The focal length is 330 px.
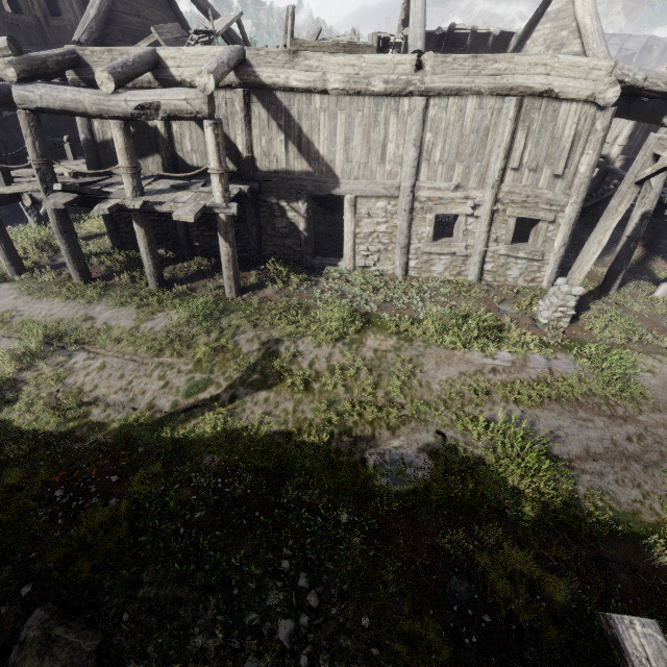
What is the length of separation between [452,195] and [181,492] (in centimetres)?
1011

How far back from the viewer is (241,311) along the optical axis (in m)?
9.12

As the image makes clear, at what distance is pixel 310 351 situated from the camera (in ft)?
26.8

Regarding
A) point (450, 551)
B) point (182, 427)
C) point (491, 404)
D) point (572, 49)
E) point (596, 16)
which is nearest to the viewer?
point (450, 551)

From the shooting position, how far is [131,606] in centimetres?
450

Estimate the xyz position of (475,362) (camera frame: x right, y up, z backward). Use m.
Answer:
(3.48, -0.70, -8.16)

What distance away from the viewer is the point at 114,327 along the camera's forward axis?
852 centimetres

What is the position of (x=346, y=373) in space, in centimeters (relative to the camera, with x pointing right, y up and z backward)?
(30, -92, -766)

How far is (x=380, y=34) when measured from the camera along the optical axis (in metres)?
8.95

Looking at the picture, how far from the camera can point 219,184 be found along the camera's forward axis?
8203 mm

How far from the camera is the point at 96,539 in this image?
16.5 ft

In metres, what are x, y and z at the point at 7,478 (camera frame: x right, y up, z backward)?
(-5.58, -2.49, -5.72)

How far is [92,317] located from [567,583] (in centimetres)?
1124

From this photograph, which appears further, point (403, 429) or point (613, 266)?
point (613, 266)

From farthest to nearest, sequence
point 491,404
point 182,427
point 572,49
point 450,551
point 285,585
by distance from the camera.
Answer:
point 572,49 → point 491,404 → point 182,427 → point 450,551 → point 285,585

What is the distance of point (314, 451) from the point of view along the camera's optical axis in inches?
244

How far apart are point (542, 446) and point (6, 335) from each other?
1147 centimetres

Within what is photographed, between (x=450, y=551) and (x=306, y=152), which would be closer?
(x=450, y=551)

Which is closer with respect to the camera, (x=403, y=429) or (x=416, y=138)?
(x=403, y=429)

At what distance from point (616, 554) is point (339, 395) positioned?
206 inches

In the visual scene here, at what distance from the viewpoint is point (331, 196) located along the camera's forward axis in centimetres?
1666

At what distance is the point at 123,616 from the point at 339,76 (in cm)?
1154

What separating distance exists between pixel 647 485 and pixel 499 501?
284cm
